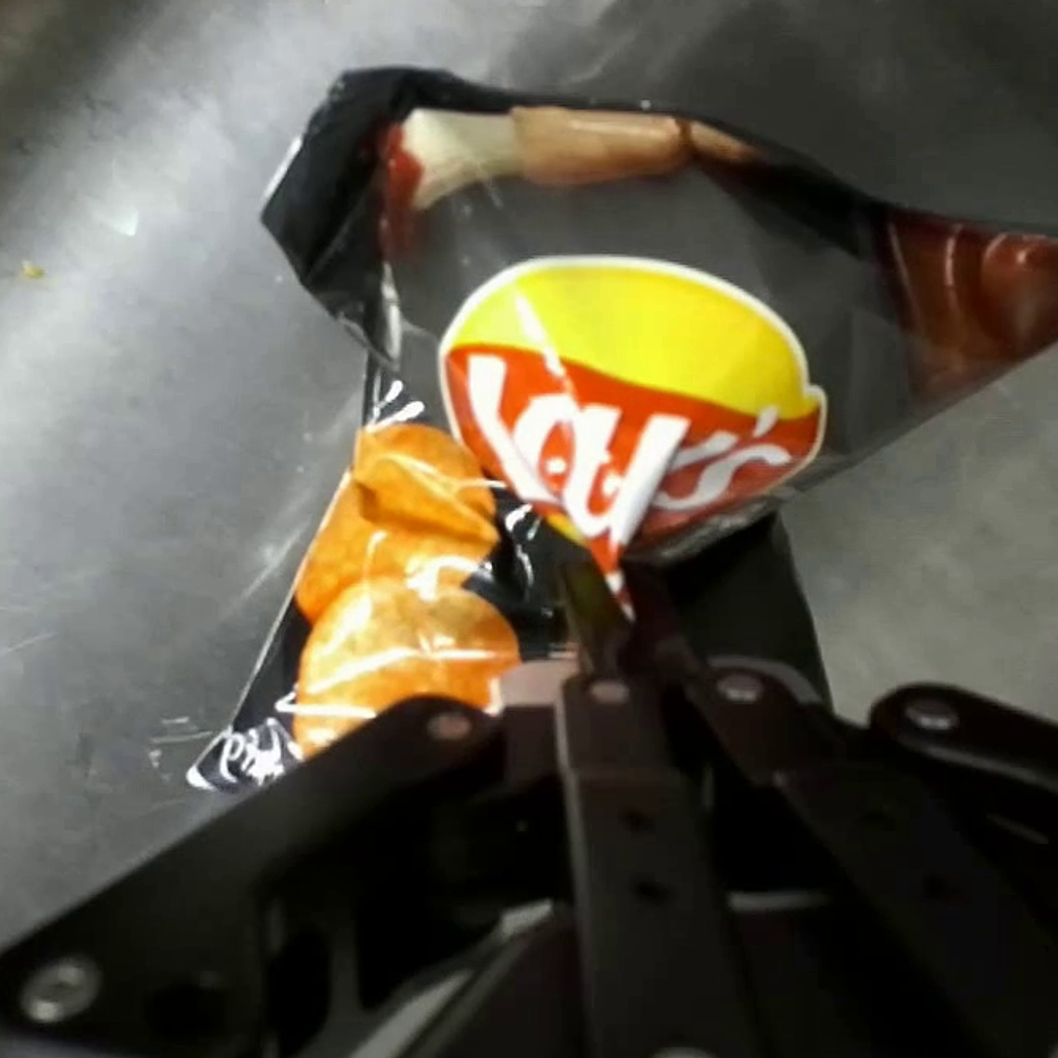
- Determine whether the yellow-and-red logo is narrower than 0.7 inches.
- nope
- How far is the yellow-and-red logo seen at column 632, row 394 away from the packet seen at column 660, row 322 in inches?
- 0.4 inches
